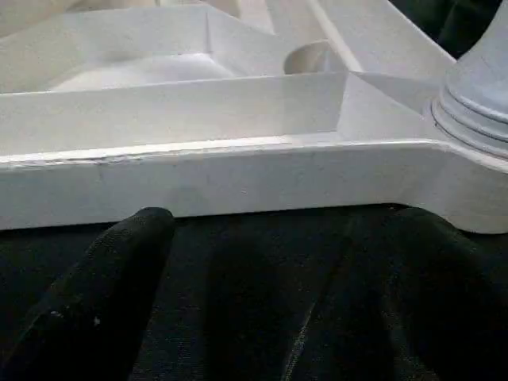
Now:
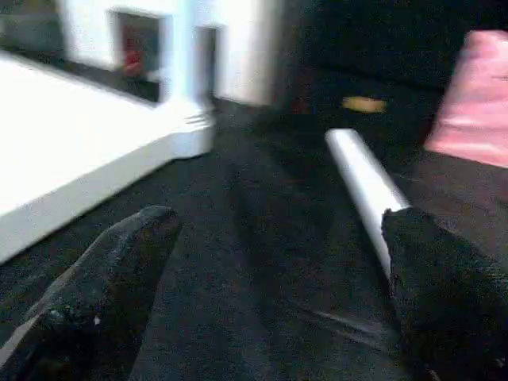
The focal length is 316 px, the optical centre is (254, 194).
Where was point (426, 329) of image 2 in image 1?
on the gripper
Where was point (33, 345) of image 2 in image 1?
on the gripper
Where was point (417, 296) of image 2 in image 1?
on the gripper
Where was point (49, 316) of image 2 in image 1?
on the gripper
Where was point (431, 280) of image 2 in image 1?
on the gripper
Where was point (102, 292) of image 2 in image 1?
on the gripper
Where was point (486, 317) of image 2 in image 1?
on the gripper
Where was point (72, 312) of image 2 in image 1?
on the gripper
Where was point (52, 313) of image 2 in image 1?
on the gripper
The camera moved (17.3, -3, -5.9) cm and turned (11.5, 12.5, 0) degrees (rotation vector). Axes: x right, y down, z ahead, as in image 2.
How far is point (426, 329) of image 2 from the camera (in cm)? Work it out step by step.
Same point in image 1: it moves with the camera, so can't triangulate
Depth by eye ≈ 7.2 cm
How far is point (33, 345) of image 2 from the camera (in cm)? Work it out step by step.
Same point in image 1: it moves with the camera, so can't triangulate
Depth by eye ≈ 5.2 cm
